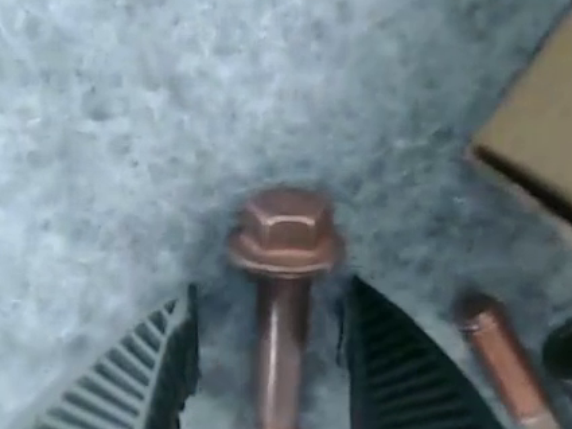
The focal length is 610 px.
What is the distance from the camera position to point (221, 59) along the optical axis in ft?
0.347

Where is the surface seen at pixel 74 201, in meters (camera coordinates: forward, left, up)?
(0.109, 0.038, 0.002)

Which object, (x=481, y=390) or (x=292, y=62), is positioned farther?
(x=481, y=390)

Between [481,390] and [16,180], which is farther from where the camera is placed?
[481,390]

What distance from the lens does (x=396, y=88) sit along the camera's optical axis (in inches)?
4.36

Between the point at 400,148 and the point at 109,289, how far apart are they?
6.1 centimetres

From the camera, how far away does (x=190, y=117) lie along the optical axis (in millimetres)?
108

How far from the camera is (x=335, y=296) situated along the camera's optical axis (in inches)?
4.77

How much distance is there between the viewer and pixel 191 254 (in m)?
0.114

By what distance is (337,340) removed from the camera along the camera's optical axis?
4.84 inches

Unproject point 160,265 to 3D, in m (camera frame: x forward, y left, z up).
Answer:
(0.114, 0.024, -0.010)

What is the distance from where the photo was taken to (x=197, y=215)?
0.113 metres

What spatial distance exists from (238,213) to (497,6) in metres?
0.058

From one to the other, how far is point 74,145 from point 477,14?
0.074m

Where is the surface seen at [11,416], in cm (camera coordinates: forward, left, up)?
(12.1, 5.6, -4.1)

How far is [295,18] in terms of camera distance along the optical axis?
10.5cm

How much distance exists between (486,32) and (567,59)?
0.048 feet

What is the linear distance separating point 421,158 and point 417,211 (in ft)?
0.034

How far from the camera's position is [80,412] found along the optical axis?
0.090 metres
